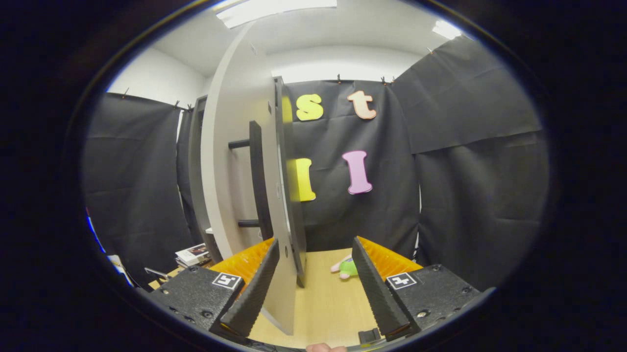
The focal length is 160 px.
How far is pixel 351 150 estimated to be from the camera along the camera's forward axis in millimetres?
1002

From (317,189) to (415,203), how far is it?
72.2 cm

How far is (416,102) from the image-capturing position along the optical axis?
2.499 ft

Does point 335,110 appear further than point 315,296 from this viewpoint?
Yes

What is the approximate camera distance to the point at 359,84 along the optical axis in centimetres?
100.3

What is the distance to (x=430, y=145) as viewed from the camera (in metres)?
0.758

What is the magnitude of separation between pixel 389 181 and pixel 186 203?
1.590 metres

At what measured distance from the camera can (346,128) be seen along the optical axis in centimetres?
100.6

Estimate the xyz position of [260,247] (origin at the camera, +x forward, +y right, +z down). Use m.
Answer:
(0.131, -0.051, 0.073)

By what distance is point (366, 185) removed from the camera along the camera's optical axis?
38.41 inches

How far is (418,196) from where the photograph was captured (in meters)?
0.940

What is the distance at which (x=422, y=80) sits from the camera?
0.628 meters

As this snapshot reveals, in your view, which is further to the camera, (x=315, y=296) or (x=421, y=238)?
(x=421, y=238)

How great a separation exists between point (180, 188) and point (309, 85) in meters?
1.464

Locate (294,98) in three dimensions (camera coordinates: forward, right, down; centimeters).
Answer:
(106.5, -15.5, -72.0)

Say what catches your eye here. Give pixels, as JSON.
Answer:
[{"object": "cabinet door", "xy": [244, 196]}]

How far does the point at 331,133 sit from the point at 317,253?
3.028 ft

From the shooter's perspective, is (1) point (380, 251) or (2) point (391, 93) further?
(2) point (391, 93)
